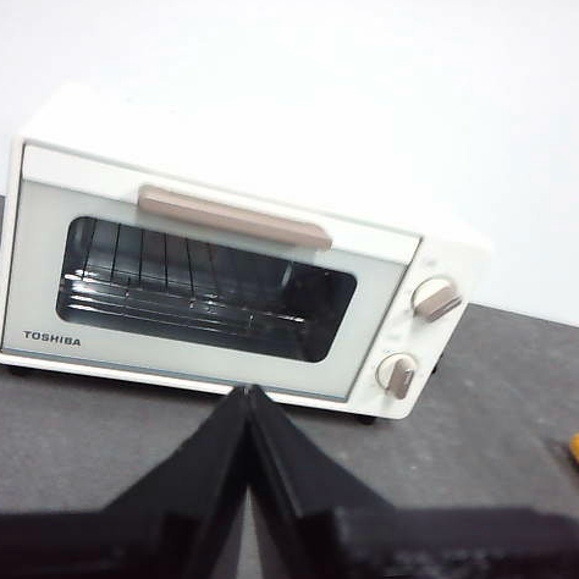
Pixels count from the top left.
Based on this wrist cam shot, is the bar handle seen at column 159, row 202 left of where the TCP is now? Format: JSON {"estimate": true}
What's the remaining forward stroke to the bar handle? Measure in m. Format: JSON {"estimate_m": 0.250}
